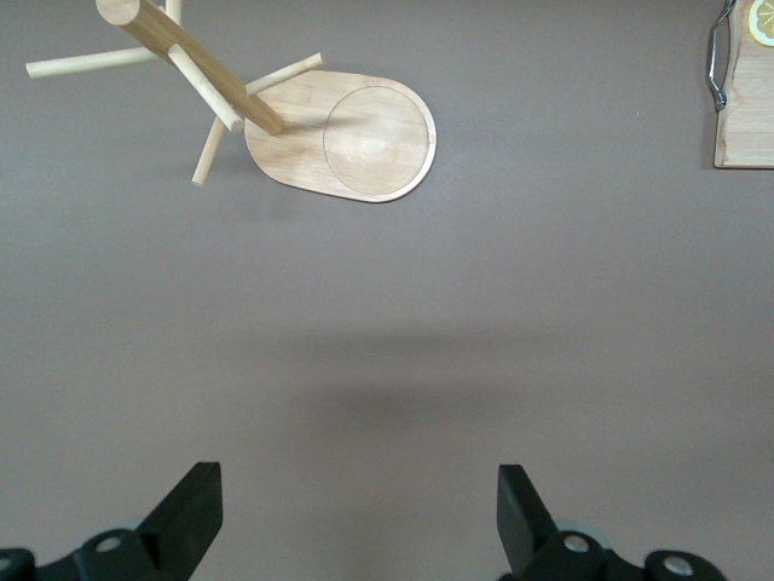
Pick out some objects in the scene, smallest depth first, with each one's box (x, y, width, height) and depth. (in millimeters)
wooden tray: [715, 0, 59, 168]; 494 mm
wooden tray: [246, 70, 191, 132]; 528 mm
wooden mug rack: [27, 0, 410, 202]; 528 mm

